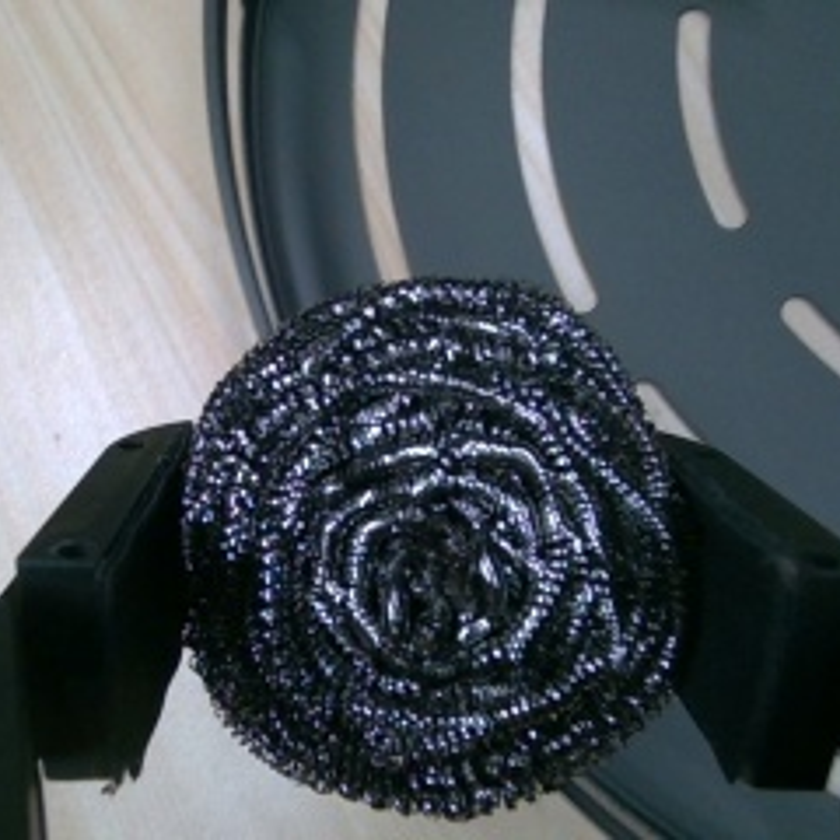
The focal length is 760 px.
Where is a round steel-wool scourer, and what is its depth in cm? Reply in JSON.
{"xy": [439, 568], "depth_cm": 6.4}
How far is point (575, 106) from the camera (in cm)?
18.8
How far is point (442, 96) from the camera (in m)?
0.193
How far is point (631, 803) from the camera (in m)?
0.170
